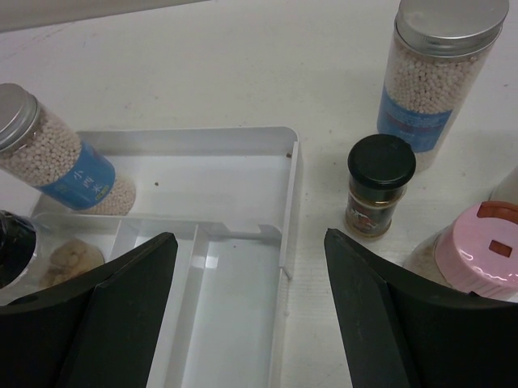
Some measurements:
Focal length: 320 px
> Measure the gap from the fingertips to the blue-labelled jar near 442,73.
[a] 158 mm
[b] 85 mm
[a]
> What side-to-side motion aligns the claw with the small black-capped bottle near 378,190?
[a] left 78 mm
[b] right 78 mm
[b]
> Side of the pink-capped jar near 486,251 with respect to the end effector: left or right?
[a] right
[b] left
[a]
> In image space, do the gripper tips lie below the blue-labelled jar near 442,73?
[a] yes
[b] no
[a]
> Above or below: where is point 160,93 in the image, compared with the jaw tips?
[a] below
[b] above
[b]
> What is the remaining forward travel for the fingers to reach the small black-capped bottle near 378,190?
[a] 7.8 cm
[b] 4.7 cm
[b]
